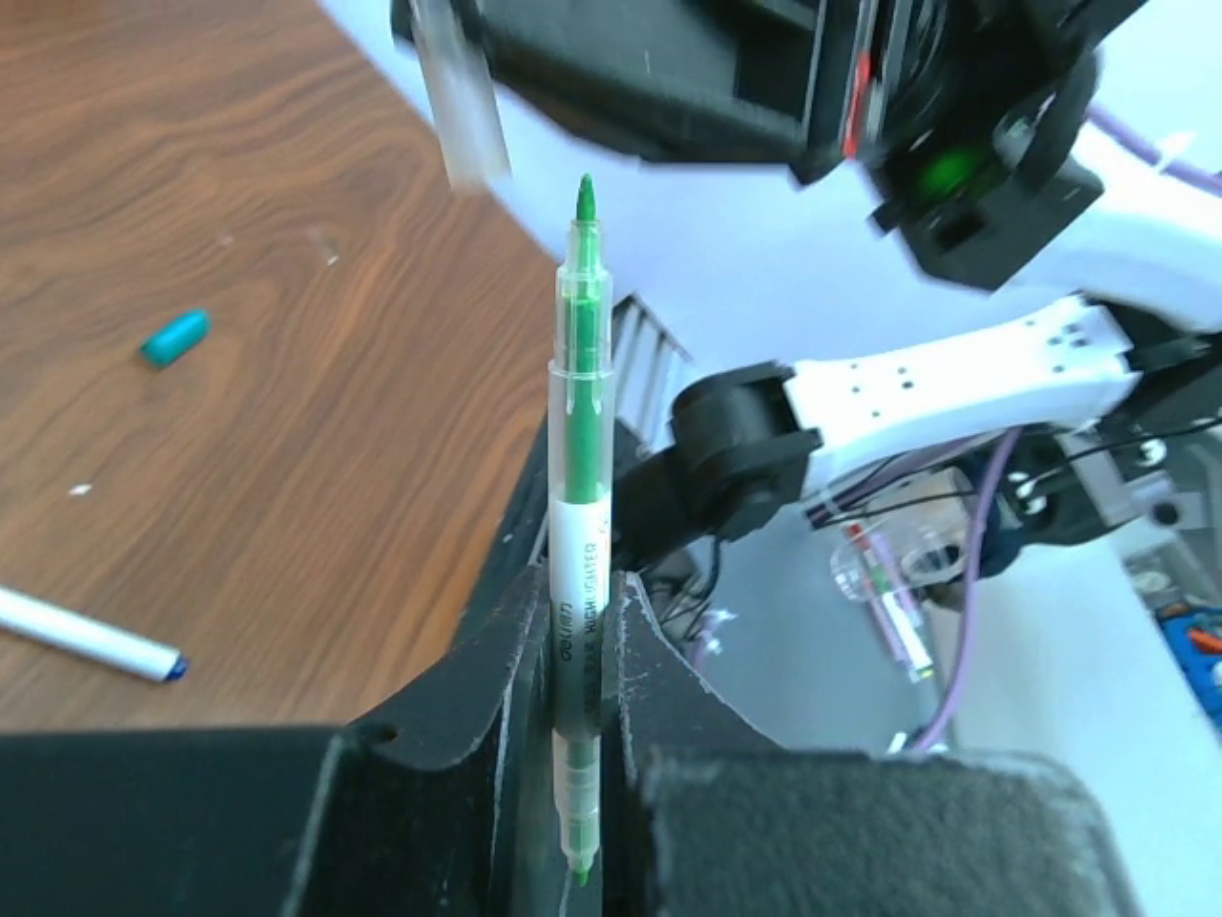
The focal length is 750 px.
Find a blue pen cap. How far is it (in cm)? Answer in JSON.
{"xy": [184, 333], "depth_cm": 32.0}
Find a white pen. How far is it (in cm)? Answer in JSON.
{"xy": [52, 625], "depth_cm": 23.5}
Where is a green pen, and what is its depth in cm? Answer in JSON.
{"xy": [583, 373], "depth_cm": 10.2}
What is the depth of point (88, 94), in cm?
35.3
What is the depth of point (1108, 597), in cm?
236.8
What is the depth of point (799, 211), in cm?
65.6
